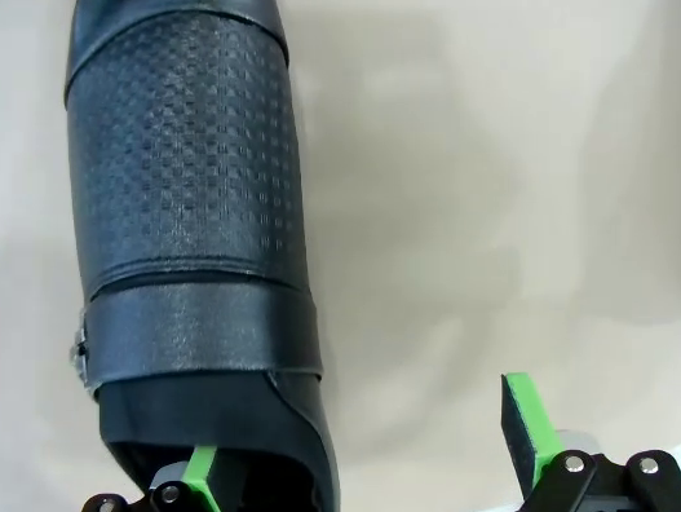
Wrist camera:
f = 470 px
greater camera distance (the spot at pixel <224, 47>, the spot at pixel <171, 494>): The spot at pixel <224, 47>
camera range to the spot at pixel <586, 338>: 9.0 in
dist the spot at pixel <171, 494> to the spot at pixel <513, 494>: 10.2 in
